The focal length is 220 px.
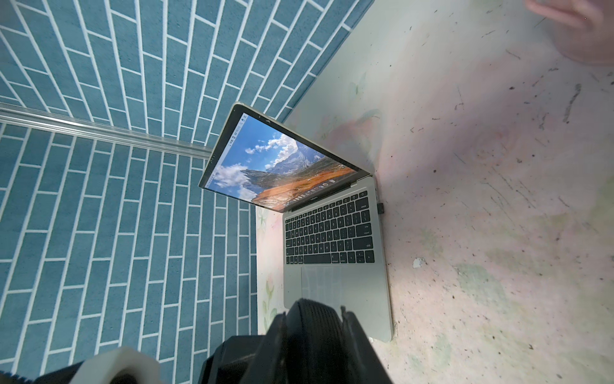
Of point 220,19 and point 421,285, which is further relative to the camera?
point 220,19

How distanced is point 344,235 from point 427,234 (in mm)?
136

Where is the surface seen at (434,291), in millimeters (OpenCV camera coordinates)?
(143, 99, 247)

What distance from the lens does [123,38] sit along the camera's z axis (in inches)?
16.33

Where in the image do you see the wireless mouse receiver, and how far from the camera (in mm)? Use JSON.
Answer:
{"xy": [380, 207], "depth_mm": 314}

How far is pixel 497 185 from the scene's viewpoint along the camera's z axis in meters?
0.208

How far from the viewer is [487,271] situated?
0.209m

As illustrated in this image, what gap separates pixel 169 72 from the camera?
490 mm

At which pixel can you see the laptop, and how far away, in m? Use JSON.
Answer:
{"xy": [332, 238], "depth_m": 0.393}

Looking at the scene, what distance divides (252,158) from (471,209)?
0.277 meters

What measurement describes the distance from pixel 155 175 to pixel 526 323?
2.783 feet

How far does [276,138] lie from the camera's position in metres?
0.270

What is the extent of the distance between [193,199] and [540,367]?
2.607ft

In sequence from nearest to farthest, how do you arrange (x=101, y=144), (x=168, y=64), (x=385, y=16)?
(x=385, y=16) → (x=168, y=64) → (x=101, y=144)

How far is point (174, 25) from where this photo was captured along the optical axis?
0.402 m

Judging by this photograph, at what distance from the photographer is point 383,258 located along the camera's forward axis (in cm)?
30.3

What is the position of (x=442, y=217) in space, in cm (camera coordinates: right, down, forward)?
(15.2, 2.0, 24.7)

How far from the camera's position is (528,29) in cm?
20.0

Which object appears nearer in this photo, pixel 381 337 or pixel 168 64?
pixel 381 337
